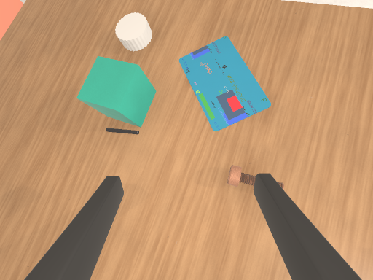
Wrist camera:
[request] Figure out the depth difference between the card at (223, 84) and the closer bolt at (243, 177)
[a] 6.7 centimetres [b] 0.7 centimetres [c] 3.1 centimetres [d] 1.5 centimetres
[reply] c
[request] Determine whether the cap at (134, 31) or the block at (118, 90) is closer to the camera.
[a] the cap [b] the block
[reply] b
[request] What's the range from the camera to the spot at (346, 44)?
[a] 8.7 centimetres [b] 14.4 centimetres
[reply] b
[request] What's the z-distance of the spot at (365, 94) from the camera?
[a] 6.2 centimetres [b] 13.2 centimetres [c] 28.1 centimetres [d] 59.7 centimetres
[reply] b
[request] For this image, determine the depth of the spot at (254, 103).
[a] 25.7 centimetres [b] 4.7 centimetres [c] 14.6 centimetres [d] 8.3 centimetres
[reply] c
